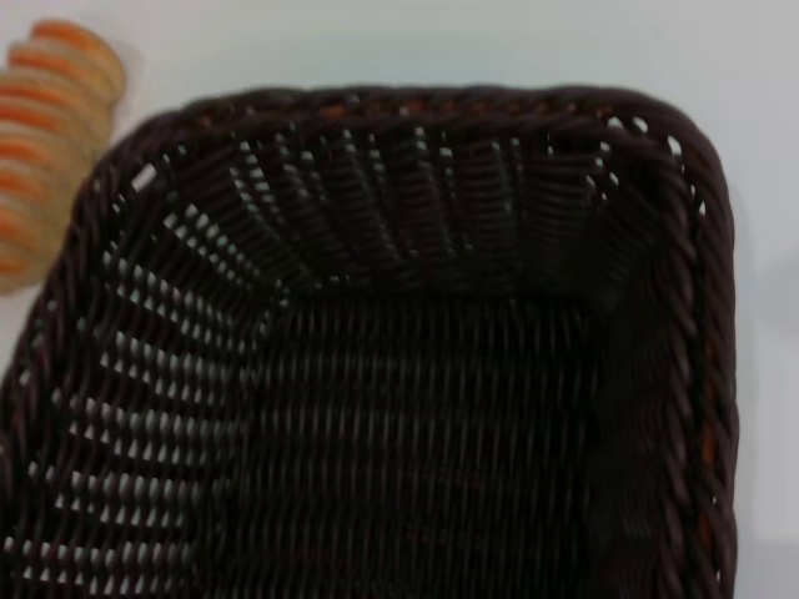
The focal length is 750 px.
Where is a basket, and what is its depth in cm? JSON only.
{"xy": [365, 342], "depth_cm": 30.0}
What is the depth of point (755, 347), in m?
0.27
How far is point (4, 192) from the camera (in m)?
0.33
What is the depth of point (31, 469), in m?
0.23
